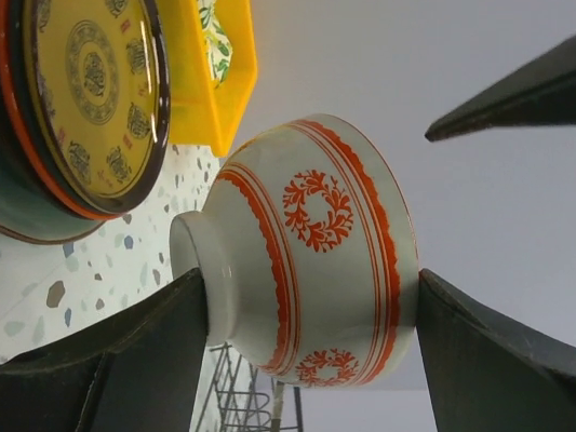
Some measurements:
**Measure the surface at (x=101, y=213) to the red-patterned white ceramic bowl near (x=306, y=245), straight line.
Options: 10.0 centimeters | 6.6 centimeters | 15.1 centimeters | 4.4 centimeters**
15.1 centimeters

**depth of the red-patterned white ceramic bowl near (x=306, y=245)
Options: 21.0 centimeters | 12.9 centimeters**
12.9 centimeters

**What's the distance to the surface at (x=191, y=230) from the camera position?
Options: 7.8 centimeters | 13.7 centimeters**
13.7 centimeters

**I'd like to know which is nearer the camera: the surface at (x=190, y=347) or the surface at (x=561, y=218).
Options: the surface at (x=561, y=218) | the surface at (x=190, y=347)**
the surface at (x=190, y=347)

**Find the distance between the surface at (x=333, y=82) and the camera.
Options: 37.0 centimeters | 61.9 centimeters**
61.9 centimeters

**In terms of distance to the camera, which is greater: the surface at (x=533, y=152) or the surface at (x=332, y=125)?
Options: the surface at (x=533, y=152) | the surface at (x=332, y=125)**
the surface at (x=533, y=152)

